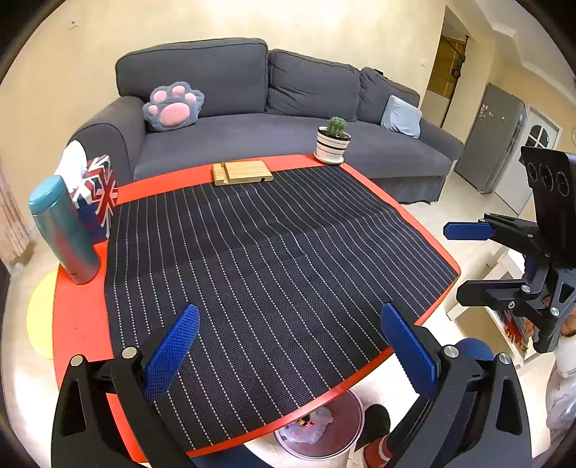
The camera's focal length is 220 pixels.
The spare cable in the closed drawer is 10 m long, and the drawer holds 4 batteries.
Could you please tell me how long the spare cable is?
10 m
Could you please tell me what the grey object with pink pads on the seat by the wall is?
It is a paw-shaped cushion.
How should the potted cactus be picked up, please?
Hold the pot, avoiding the spines.
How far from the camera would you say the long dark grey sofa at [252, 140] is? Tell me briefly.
Estimated at 73.4 cm.
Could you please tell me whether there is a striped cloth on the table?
Yes, there is a dark striped cloth on the table.
